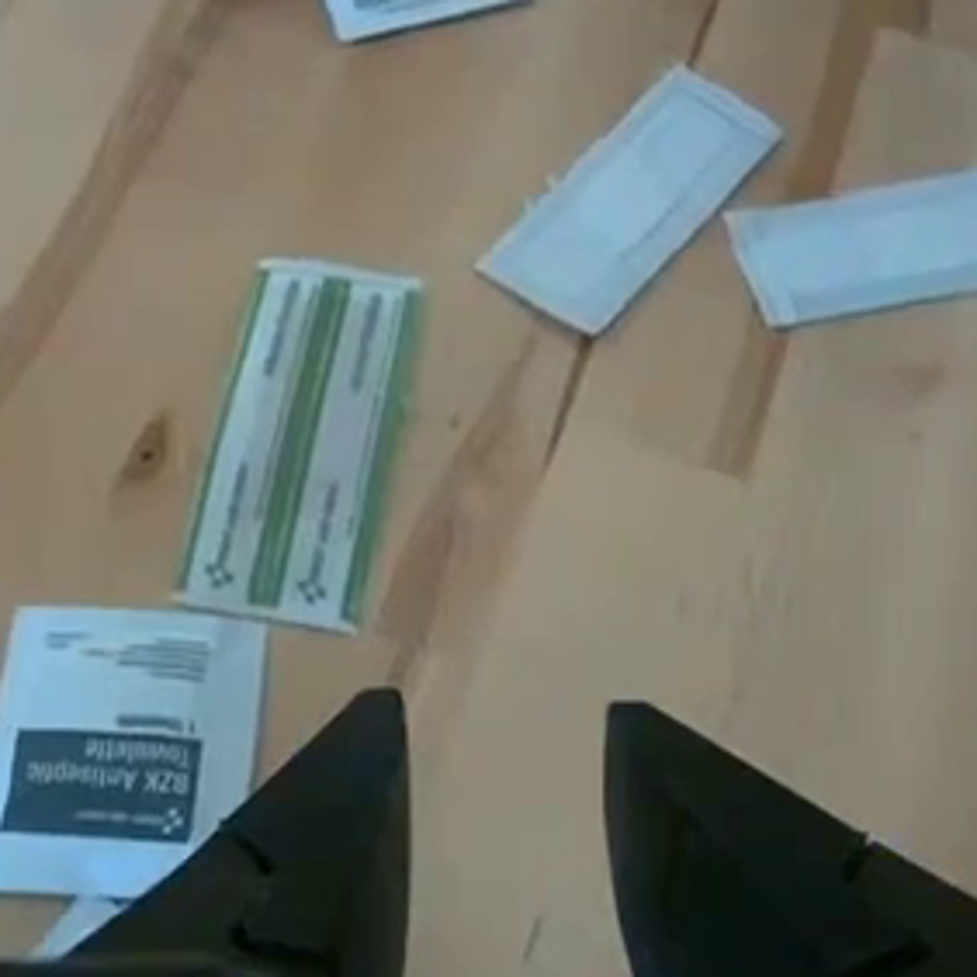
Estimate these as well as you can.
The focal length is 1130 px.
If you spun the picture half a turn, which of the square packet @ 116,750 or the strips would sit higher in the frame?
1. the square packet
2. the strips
1.
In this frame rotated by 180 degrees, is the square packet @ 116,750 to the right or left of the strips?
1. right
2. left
1.
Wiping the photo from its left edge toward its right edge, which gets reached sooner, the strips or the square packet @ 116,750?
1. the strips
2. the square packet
2.
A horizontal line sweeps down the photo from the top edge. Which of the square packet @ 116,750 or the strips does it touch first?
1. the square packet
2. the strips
2.
